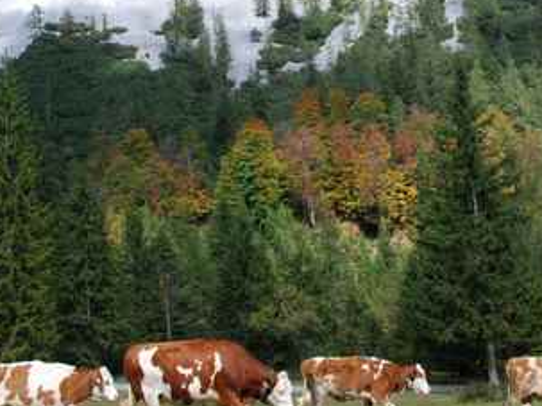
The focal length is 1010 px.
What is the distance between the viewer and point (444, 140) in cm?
4969

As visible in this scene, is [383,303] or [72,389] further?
[383,303]

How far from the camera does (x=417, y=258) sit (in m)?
59.5

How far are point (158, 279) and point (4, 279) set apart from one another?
26.6 meters

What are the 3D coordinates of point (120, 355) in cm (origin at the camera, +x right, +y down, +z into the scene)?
(-964, 970, 6733)

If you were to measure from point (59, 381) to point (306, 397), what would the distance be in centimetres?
529

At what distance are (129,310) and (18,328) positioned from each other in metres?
21.9

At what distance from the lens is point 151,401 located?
741 inches

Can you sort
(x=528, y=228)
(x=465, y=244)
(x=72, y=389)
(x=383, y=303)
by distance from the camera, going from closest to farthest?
(x=72, y=389)
(x=465, y=244)
(x=528, y=228)
(x=383, y=303)

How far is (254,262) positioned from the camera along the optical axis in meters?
73.8

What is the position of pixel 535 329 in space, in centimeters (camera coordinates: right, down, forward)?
(1397, 666, 5336)

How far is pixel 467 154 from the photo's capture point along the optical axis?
4920cm

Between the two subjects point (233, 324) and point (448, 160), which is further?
point (233, 324)

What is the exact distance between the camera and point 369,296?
73860mm

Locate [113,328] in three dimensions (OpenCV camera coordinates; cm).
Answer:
(-1003, 792, 6665)

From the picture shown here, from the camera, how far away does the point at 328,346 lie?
71627mm

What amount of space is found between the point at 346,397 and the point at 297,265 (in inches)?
2099

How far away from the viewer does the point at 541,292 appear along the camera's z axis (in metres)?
56.2

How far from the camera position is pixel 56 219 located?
63.1 metres

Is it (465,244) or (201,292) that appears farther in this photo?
(201,292)

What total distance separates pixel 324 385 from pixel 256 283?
51.5 metres

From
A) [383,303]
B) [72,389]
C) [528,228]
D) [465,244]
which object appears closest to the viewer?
[72,389]

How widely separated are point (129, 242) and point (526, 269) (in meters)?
35.5
